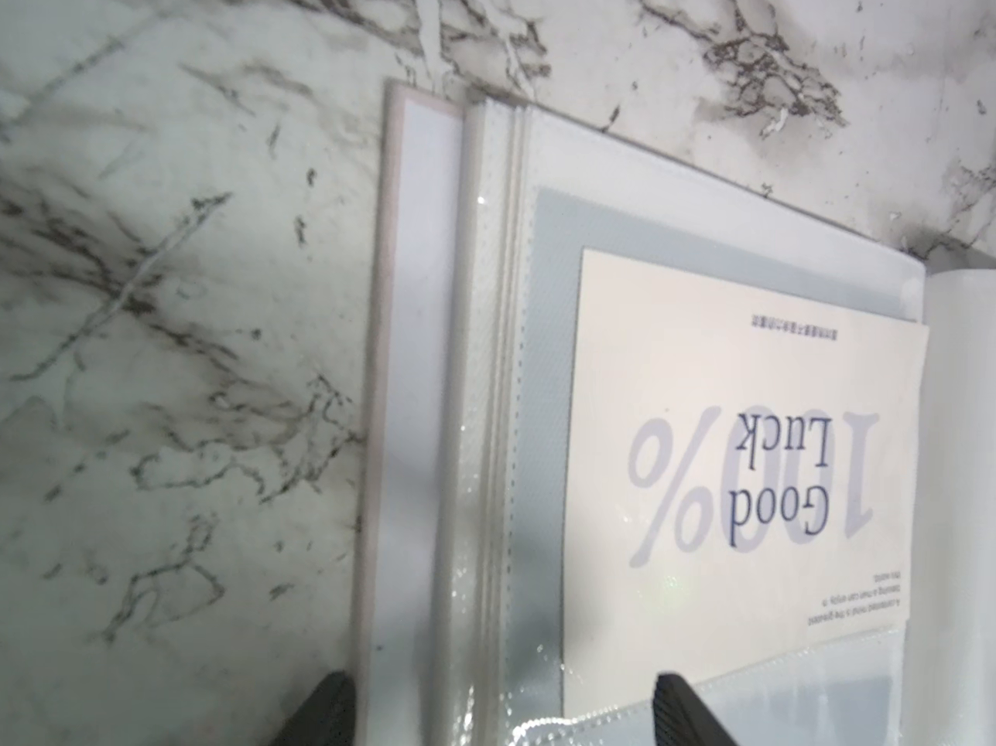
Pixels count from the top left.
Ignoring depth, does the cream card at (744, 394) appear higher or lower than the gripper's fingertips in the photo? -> In the photo, the cream card at (744, 394) appears higher than the gripper's fingertips.
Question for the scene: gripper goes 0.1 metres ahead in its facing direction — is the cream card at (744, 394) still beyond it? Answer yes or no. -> No
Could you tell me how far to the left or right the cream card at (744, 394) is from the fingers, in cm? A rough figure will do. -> Best guess: 6 centimetres to the right.
